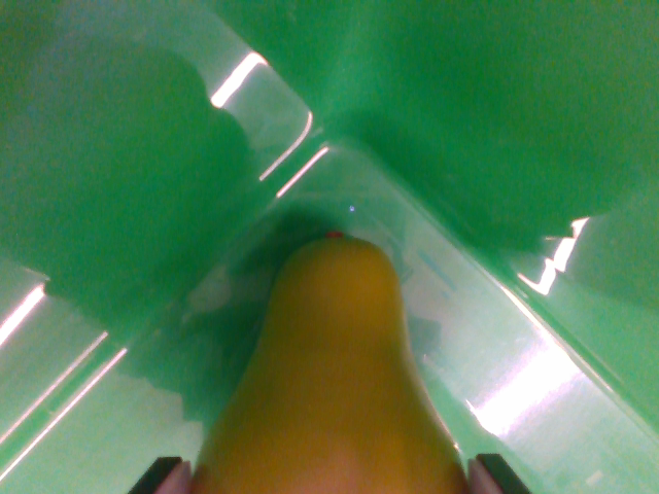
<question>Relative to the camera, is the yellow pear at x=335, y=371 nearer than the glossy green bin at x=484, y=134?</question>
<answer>Yes</answer>
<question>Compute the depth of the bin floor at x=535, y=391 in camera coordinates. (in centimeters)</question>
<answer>The camera is 18.4 centimeters from the bin floor at x=535, y=391.</answer>
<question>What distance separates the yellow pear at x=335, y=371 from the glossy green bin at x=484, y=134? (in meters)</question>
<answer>About 0.084 meters.</answer>
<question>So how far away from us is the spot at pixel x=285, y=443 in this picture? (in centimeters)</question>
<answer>It's roughly 11.2 centimeters from the lens.</answer>
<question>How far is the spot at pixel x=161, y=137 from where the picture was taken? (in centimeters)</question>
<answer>The spot at pixel x=161, y=137 sits about 16.5 centimeters away.</answer>
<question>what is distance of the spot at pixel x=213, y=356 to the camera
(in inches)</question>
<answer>That's 6.8 inches.</answer>
